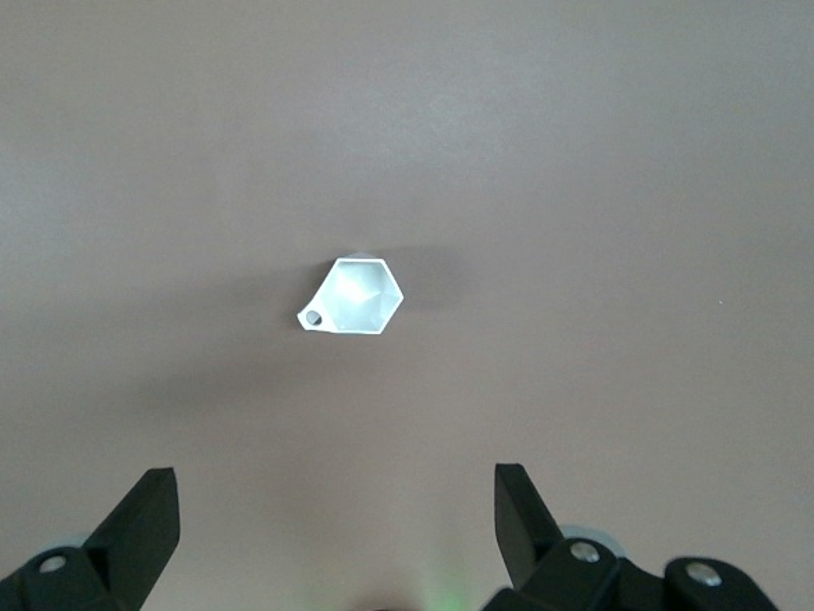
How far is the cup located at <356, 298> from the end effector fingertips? 42.2 centimetres
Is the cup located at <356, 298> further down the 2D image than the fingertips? no
